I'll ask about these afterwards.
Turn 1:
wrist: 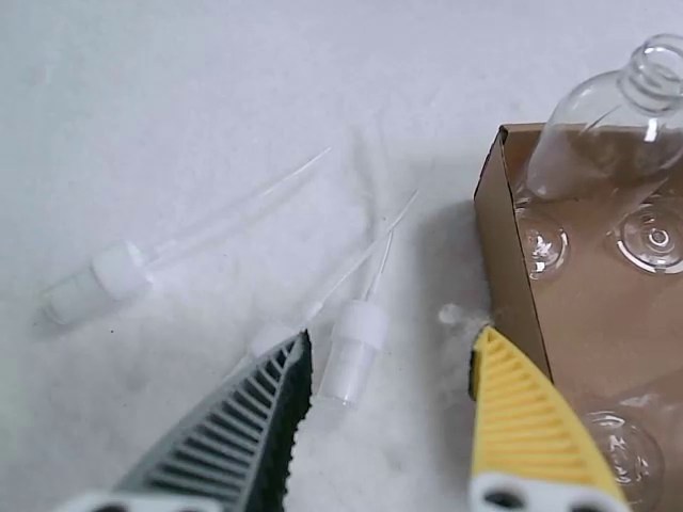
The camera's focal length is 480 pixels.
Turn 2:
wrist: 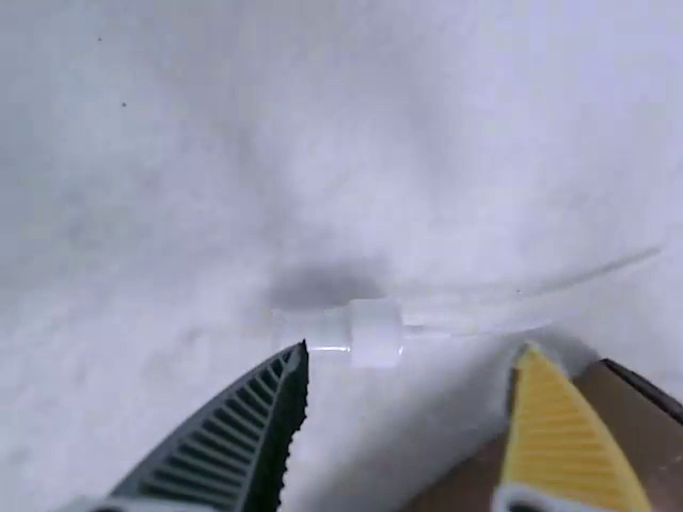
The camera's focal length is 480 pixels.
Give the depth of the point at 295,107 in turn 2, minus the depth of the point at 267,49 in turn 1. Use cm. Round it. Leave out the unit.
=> -13
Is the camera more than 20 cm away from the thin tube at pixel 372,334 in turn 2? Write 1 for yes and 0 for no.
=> 0
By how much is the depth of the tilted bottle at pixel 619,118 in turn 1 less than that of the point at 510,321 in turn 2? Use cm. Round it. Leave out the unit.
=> 4
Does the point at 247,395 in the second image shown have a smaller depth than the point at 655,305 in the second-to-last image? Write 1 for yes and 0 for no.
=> 1
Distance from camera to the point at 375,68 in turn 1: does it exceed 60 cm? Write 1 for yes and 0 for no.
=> 0
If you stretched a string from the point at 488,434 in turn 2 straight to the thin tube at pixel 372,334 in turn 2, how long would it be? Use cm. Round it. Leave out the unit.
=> 7
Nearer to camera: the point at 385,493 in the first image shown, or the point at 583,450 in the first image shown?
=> point at 583,450 in the first image shown
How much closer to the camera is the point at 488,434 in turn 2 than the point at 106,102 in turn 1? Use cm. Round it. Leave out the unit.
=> 7
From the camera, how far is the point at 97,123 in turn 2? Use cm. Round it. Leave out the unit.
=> 14
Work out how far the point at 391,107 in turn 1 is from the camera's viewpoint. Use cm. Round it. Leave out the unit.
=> 27
